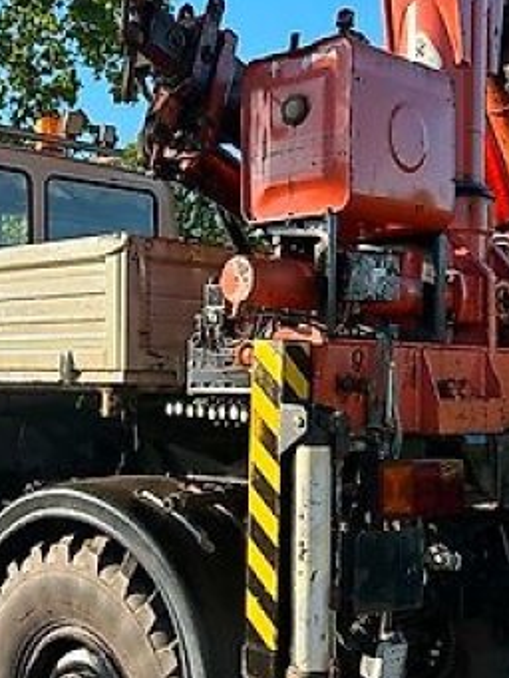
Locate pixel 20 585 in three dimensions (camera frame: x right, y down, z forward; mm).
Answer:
(-757, 799, 4172)

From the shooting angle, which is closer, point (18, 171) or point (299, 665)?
point (299, 665)

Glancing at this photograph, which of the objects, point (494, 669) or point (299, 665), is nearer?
point (299, 665)

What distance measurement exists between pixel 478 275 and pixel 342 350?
1.00m

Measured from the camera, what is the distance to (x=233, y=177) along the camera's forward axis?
522 centimetres

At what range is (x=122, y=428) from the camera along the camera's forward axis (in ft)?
16.1

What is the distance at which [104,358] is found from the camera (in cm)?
416

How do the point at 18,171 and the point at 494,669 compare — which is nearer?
the point at 494,669

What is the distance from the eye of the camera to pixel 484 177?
4814 millimetres

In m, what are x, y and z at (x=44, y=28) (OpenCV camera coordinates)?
(-2.48, -3.66, 15.32)

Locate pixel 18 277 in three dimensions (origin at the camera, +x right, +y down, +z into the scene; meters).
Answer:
(-0.81, -0.21, 4.45)

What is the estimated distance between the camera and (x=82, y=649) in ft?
13.3

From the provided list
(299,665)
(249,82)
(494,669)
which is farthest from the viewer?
(494,669)

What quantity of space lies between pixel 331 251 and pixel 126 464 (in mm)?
1425

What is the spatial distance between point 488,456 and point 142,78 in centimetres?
203

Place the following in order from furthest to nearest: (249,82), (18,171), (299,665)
1. (18,171)
2. (249,82)
3. (299,665)

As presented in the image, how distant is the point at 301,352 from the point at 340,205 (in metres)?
0.59

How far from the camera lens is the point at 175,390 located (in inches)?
167

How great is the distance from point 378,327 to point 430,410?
15.5 inches

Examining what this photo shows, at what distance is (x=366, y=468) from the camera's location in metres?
3.77

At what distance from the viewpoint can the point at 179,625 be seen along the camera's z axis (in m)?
3.69

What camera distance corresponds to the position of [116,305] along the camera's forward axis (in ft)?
13.5

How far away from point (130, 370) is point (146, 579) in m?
0.66
